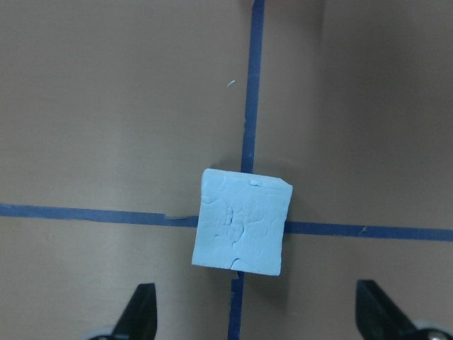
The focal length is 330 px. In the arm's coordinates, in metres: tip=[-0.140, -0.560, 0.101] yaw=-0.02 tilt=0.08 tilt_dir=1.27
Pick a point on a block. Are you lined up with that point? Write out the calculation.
Block: at (244, 205)
Spot straight below the gripper: (246, 257)
Gap right in the picture ≈ -0.001 m
Gap up in the picture ≈ 0.033 m
Picture right, in the arm's axes = (cos(yaw), sin(yaw)) = (cos(-0.02), sin(-0.02)) = (1.000, -0.020)
Picture up, in the arm's axes = (-sin(yaw), cos(yaw)) = (0.020, 1.000)
Move = gap right × picture right + gap up × picture up = -0.001 × (1.000, -0.020) + 0.033 × (0.020, 1.000) = (0.000, 0.033) m
Goal = tip + move = (-0.140, -0.560) + (0.000, 0.033) = (-0.140, -0.527) m
Length of the move = √(0.000² + 0.033²) = 0.033 m
Lined up (within 0.02 m)? 0.033 ≥ 0.02, so no
